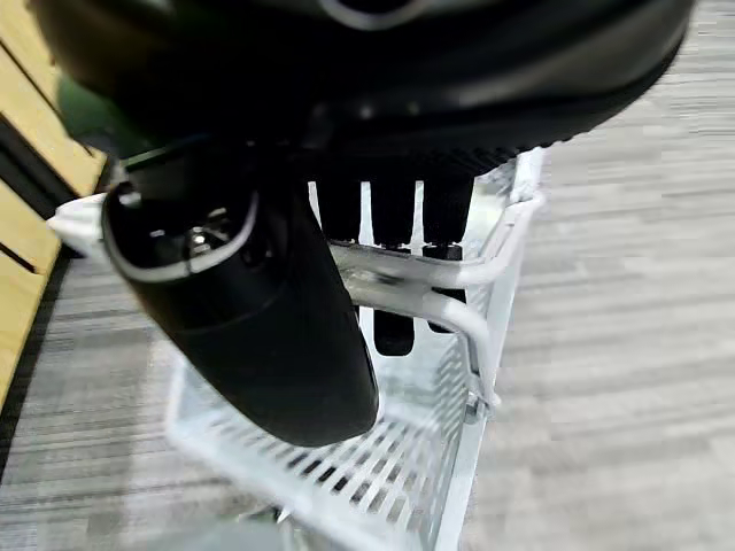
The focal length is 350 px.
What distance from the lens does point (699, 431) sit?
1.954ft

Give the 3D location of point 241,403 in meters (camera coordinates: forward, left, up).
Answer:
(0.077, 0.028, -0.026)

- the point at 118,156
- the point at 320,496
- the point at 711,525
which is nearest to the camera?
the point at 118,156

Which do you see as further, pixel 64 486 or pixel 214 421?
pixel 64 486

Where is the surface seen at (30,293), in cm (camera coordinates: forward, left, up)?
(63.2, 61.8, -1.2)

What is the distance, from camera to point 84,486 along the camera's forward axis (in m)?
0.600

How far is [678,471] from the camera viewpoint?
567 millimetres

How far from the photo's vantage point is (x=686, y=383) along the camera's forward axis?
0.640m

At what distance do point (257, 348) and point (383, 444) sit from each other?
365 millimetres

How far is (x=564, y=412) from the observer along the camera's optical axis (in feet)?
2.062

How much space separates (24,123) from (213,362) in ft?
3.004

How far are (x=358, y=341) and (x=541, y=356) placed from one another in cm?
70.6

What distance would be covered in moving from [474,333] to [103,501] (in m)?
0.766

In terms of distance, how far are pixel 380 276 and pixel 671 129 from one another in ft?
4.547

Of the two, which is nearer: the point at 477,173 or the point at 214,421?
the point at 477,173

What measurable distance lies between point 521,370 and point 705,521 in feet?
1.123

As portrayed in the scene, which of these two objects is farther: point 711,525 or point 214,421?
point 711,525

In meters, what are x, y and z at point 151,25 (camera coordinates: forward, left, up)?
(0.041, 0.026, 0.031)

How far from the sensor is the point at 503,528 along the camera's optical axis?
0.543 meters

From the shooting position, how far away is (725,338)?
0.679 metres

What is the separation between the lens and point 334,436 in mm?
98

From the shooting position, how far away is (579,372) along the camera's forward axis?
2.182ft

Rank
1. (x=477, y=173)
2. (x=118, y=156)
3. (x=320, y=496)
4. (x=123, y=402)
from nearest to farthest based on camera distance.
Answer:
1. (x=118, y=156)
2. (x=477, y=173)
3. (x=320, y=496)
4. (x=123, y=402)
